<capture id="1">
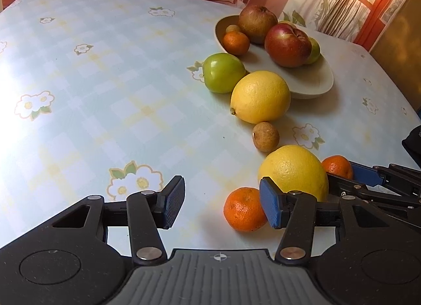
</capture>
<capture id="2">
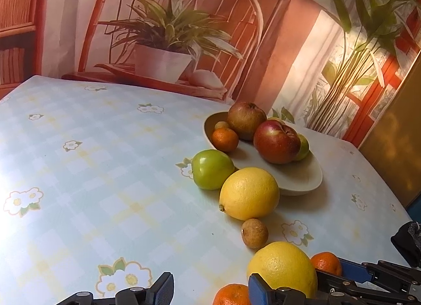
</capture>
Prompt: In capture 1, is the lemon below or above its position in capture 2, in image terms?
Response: above

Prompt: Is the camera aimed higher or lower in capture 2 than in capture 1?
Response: higher

